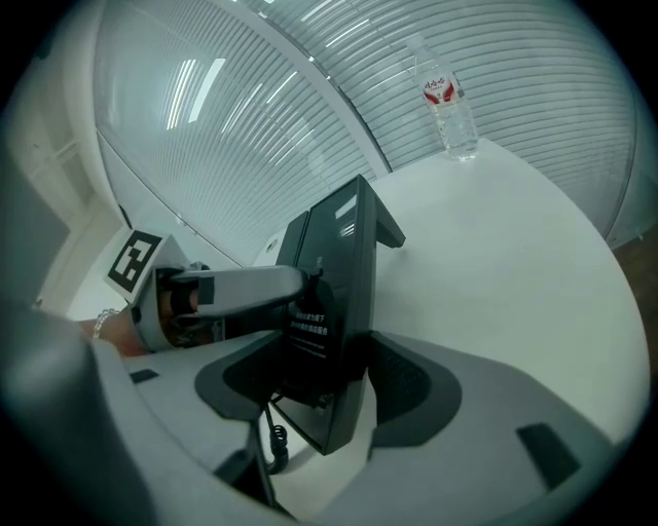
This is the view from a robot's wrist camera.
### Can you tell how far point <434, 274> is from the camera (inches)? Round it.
around 6 in

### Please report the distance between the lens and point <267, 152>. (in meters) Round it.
around 0.40 m

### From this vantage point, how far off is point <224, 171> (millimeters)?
around 469 mm

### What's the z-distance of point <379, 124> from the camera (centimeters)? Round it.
around 29 cm

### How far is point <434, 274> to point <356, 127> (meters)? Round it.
around 0.34 m

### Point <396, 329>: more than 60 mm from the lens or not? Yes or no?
yes

